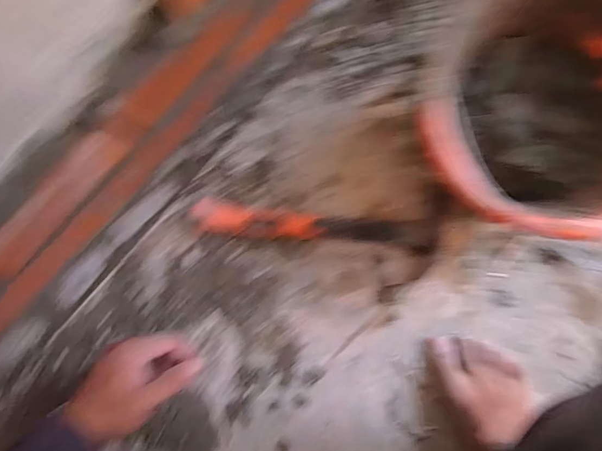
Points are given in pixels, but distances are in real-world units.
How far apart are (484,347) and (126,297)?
0.456 metres

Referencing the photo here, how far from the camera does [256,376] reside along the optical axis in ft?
1.723

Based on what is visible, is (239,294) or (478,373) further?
(239,294)

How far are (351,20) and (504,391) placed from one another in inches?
19.14

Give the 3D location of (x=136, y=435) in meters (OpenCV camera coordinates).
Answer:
(-0.214, 0.273, 0.536)

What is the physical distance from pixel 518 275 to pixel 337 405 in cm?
27.1

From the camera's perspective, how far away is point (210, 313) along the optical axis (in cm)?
53.9

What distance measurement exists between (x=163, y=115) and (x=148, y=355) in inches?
11.26

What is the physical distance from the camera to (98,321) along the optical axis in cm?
55.4

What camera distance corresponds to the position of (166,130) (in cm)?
53.4

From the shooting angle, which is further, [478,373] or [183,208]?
[183,208]

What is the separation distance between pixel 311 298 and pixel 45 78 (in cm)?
36.2

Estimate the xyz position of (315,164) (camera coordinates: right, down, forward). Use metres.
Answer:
(0.019, -0.079, 0.527)

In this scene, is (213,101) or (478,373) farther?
(213,101)

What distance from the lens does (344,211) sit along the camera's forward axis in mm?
512

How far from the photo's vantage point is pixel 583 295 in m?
0.464

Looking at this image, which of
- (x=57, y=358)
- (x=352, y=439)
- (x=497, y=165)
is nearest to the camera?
(x=497, y=165)

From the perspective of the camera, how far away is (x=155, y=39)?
0.415 meters

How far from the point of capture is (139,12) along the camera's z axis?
38.1 centimetres

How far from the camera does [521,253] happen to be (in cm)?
47.3

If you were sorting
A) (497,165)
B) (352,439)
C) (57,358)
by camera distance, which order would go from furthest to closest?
(57,358) > (352,439) > (497,165)

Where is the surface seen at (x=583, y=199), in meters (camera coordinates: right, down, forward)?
(0.280, -0.026, 0.397)

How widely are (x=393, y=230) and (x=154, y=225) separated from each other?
0.318 m
